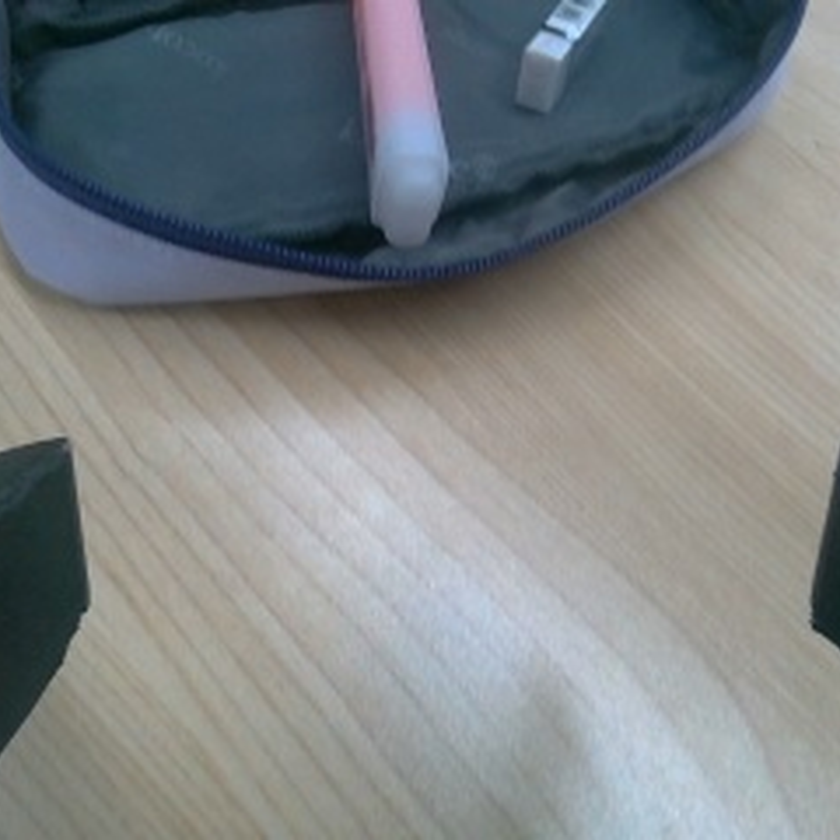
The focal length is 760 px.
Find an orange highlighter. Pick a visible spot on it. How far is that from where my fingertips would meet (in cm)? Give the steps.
Where the fingertips would meet: at (440, 463), depth ≈ 11.2 cm
Orange highlighter: at (400, 96), depth ≈ 17.0 cm
Ahead = object depth - fingertip depth = 17.0 - 11.2 = 5.8 cm
Right of the fingertips ≈ -0.4 cm
Down from the fingertips ≈ -7.9 cm
Total distance = √(ahead² + right² + down²) = √(5.8² + (-0.4)² + (-7.9)²) = 9.8 cm
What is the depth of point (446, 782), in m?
0.138
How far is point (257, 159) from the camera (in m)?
0.197
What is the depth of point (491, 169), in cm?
19.4
